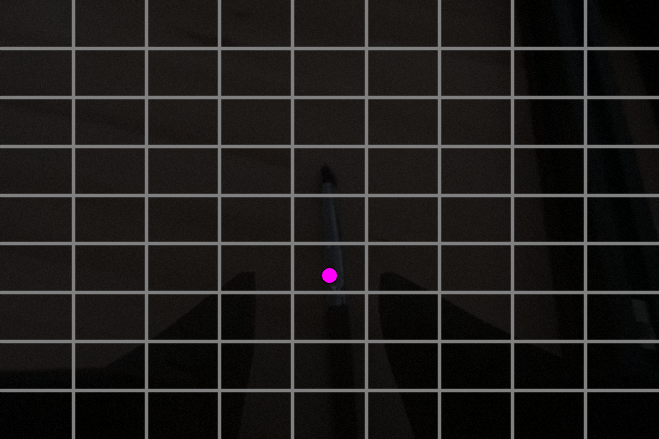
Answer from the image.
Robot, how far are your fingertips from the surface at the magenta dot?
That's about 0.023 m.
